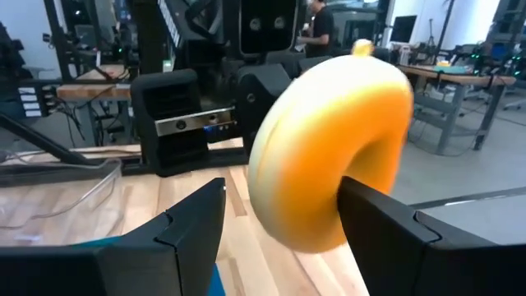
Query: Which direction and how far sideways to align the fingertips with the donut at (331, 135)? Round it. Use a full sentence.
Result: I need to move sideways to line up with the donut at (331, 135), and the move is 1 cm right.
Query: To line the tool tip up with the donut at (331, 135), do you move up or down in the image? Use a full sentence.
Result: To be aimed dead at the donut at (331, 135), I should move in my camera view up.
Query: Where along the depth axis is the donut at (331, 135), counting from the camera? Round it. Use a full sentence.
Result: Measured from the camera, the donut at (331, 135) is 8 cm away.
